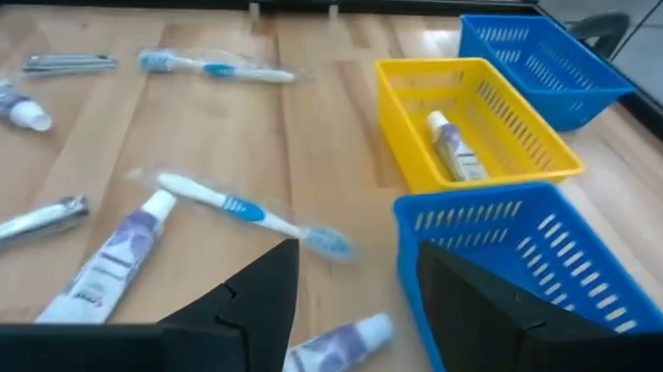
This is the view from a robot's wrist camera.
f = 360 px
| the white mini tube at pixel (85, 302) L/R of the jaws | left |
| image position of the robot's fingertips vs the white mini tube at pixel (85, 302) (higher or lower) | higher |
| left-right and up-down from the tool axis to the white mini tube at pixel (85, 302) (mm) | 152 to the left / 76 down |
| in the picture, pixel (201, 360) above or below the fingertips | below |
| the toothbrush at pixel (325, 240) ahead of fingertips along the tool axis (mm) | 113 |
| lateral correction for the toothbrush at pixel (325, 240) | left |
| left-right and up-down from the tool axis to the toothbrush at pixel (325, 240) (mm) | 14 to the left / 56 down |
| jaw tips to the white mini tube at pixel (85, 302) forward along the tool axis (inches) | 2.9 |
